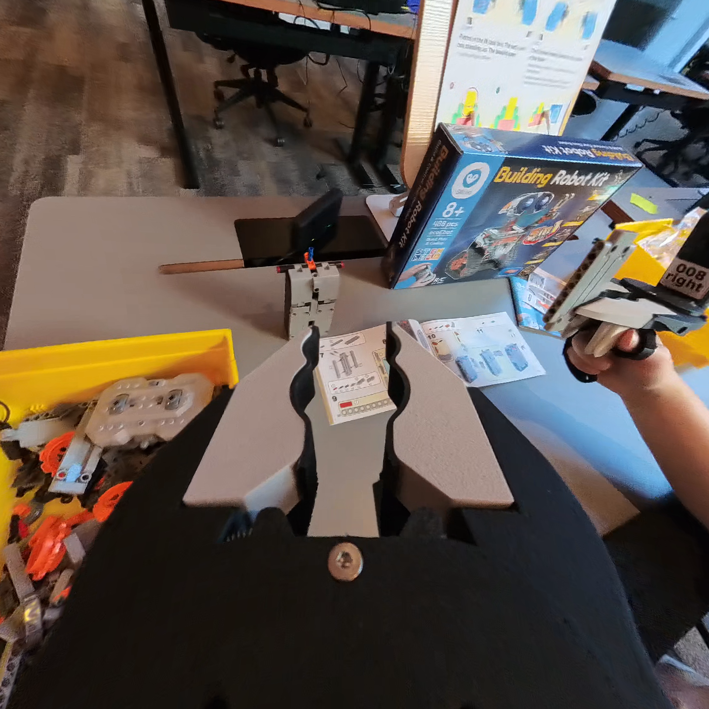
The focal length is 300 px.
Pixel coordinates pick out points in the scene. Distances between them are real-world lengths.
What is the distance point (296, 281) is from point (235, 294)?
15.4 centimetres

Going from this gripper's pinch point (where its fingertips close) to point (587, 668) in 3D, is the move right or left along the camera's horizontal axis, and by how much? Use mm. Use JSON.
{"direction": "right", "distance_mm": 32}

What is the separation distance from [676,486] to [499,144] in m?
0.448

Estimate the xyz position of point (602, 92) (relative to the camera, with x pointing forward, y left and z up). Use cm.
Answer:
(189.7, -157.9, 166.8)

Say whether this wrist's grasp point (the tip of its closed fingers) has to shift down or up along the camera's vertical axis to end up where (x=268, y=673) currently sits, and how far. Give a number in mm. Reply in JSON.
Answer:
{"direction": "down", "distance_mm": 57}

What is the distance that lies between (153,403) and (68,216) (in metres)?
0.383

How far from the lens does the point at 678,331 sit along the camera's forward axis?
26.5 cm

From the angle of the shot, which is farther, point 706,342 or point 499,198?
point 706,342

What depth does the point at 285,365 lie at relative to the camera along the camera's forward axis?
0.105 m

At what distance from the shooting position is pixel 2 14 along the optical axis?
2036 mm

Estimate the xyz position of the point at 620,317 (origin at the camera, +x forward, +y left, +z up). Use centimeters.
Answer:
(25.3, -22.6, 3.2)

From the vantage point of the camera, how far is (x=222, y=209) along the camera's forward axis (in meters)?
0.515

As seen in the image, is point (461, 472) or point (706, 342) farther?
point (706, 342)

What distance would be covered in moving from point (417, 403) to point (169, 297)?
1.401 ft

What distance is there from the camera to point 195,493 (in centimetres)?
6.5

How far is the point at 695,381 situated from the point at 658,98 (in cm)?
287.5

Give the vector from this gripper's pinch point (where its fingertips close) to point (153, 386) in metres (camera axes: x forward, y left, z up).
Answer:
(0.125, 0.188, -0.044)

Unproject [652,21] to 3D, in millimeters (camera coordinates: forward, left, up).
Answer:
(4032, -4037, 4507)

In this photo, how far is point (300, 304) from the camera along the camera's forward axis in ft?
1.150

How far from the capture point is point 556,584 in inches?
1.98

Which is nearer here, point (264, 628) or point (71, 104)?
point (264, 628)

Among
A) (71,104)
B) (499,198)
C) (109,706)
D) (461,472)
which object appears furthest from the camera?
(71,104)

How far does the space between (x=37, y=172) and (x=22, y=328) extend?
5.713ft

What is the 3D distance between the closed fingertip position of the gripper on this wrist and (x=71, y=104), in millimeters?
2667

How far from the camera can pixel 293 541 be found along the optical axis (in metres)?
0.053

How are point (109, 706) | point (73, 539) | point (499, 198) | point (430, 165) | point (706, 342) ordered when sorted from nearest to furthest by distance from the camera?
point (109, 706) < point (73, 539) < point (430, 165) < point (499, 198) < point (706, 342)

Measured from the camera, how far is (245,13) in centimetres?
111.7
